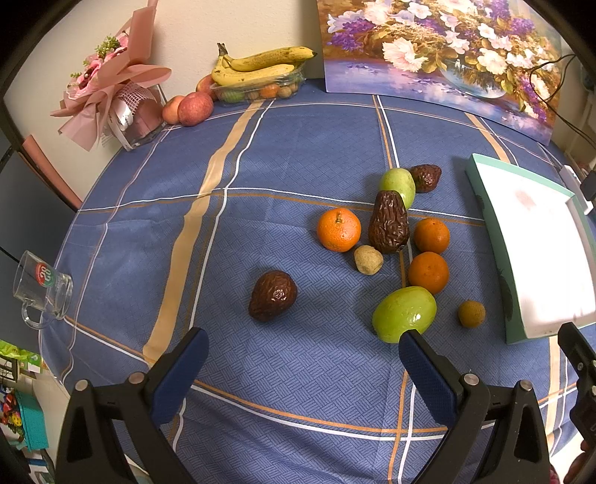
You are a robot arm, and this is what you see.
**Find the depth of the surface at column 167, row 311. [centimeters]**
20.1 cm

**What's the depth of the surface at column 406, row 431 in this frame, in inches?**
5.1 in

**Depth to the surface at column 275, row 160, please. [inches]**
10.6 in

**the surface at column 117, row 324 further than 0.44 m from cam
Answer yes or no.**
No

